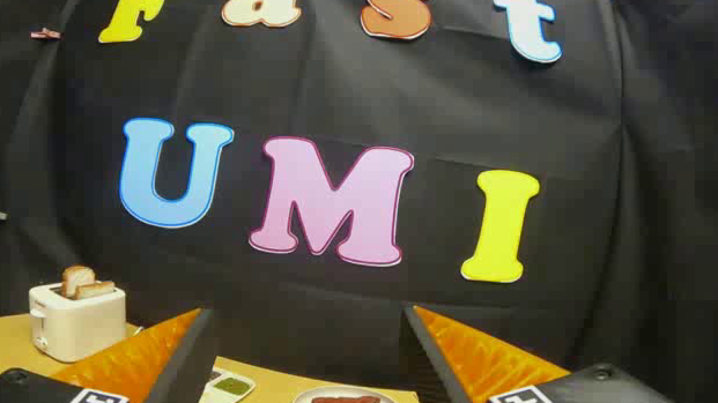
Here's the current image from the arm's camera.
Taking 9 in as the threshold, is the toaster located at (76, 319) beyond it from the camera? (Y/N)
Y
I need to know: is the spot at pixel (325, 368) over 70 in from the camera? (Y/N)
N
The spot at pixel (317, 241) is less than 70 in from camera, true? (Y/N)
Y
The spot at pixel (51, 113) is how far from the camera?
Depth: 36 in.
